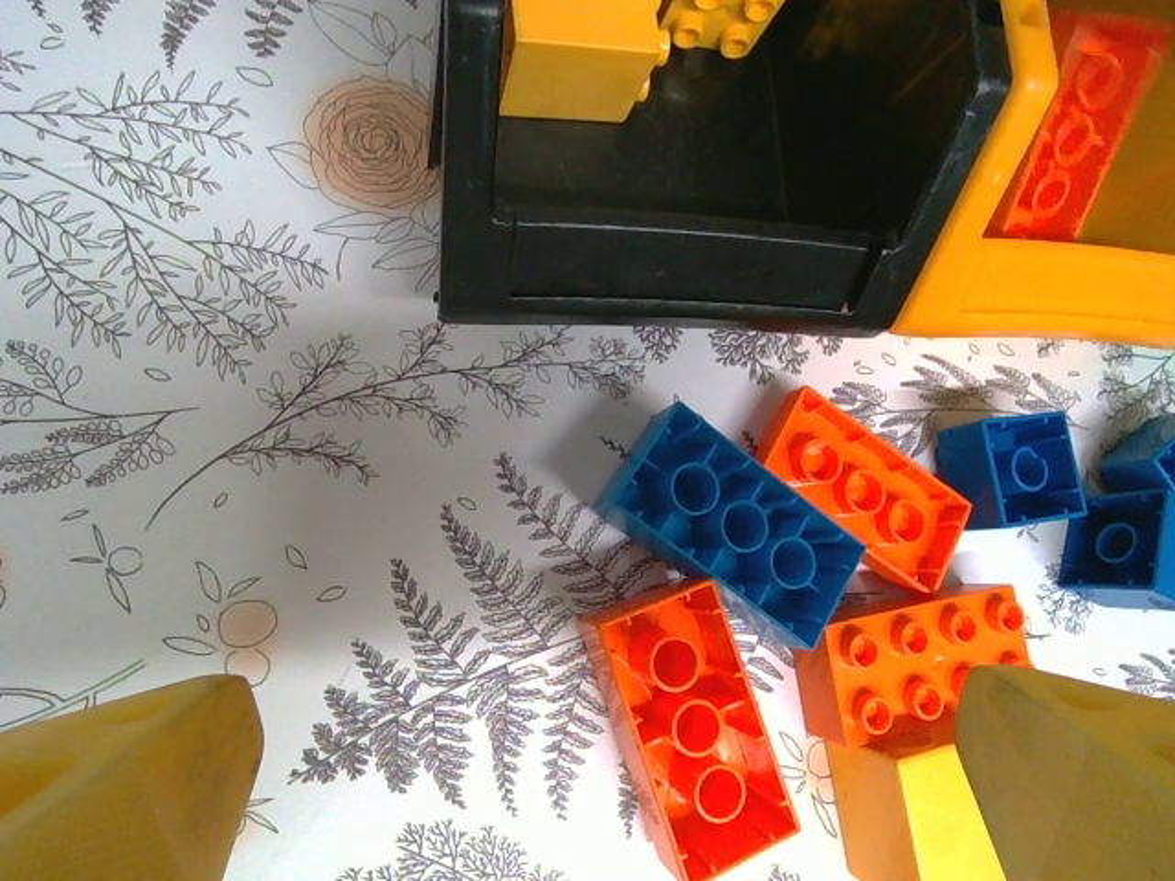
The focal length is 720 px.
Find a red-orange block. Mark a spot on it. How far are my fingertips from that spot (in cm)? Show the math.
Where the fingertips would meet: pixel (607, 703), depth ≈ 9.4 cm
Red-orange block: pixel (884, 678), depth ≈ 18.6 cm
Forward = object depth - fingertip depth = 18.6 - 9.4 = 9.2 cm
Right of the fingertips ≈ 7.4 cm
Down from the fingertips ≈ 2.8 cm
Distance = √(forward² + right² + down²) = √(9.2² + 7.4² + 2.8²) = 12.1 cm
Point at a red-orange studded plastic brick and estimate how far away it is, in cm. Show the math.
Location: (683, 711)
Edges: (623, 754), (757, 708)
Size in pixels = √((757 - 623)² + (754 - 708)²) = 142 px
Actual size ≈ 3.4 cm
Distance = focal length × actual size / size in pixels = 720 × 3.4 / 142 = 17.2 cm
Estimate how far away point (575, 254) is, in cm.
16.1
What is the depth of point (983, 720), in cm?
8.9
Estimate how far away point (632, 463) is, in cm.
17.6
